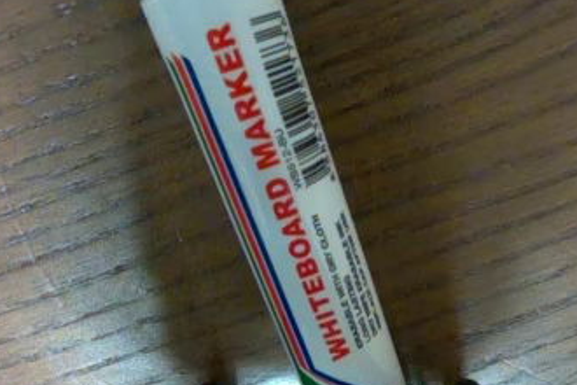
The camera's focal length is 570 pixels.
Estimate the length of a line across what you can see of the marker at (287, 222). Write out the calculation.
Physical span: about 1.5 cm
Edges: (239, 239), (346, 203)
Apparent span = sqrt((346 - 239)^2 + (239 - 203)^2) = 113 px
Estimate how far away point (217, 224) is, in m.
0.086
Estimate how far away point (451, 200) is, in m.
0.086
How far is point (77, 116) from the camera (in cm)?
8.1
